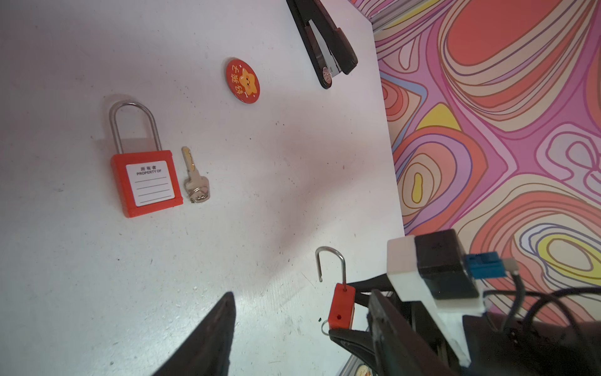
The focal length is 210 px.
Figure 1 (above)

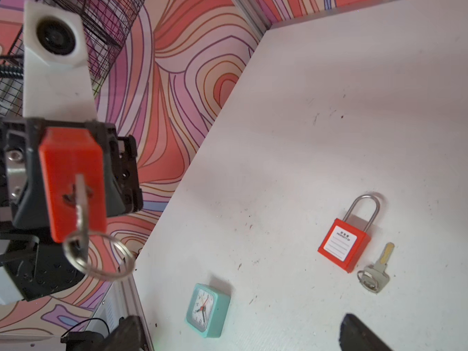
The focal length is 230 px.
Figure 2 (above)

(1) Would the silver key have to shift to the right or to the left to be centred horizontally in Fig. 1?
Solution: right
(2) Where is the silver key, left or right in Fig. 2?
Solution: right
